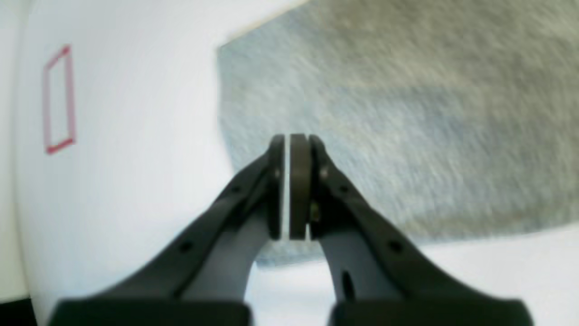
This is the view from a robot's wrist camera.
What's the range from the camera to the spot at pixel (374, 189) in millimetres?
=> 173 mm
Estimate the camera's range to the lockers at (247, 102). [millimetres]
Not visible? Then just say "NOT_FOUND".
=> NOT_FOUND
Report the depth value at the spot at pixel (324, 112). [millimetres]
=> 190 mm
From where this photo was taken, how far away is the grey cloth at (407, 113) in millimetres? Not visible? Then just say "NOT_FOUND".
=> 165 mm
